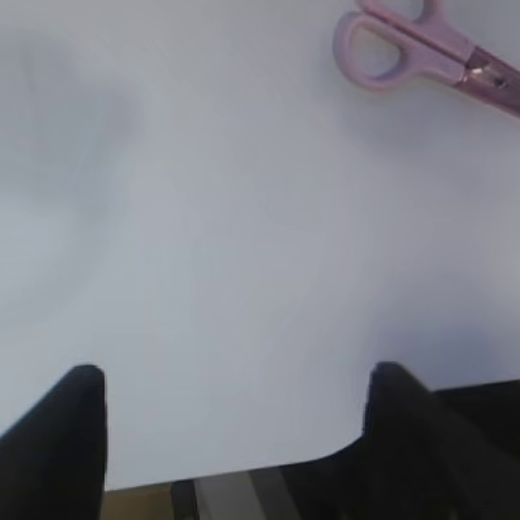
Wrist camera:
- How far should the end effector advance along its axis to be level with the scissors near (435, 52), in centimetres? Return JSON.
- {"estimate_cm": 19.2}
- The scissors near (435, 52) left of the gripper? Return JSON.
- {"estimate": false}
